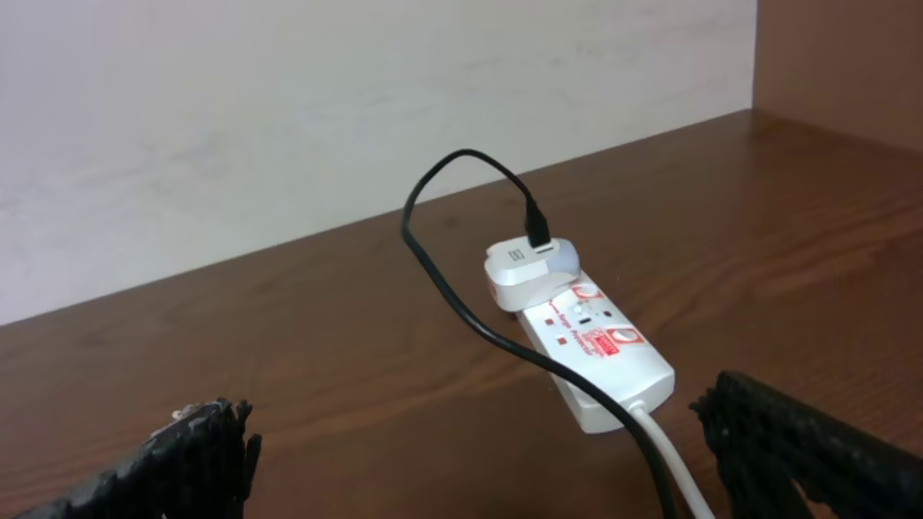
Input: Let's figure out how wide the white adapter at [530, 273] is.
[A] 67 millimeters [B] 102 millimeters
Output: [A]
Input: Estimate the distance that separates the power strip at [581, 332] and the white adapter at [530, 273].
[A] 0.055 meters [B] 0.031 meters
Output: [A]
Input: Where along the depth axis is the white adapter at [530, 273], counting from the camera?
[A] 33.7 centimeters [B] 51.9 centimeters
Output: [A]
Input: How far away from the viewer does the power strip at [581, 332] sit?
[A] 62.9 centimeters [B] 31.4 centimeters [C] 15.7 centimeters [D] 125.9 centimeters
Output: [B]
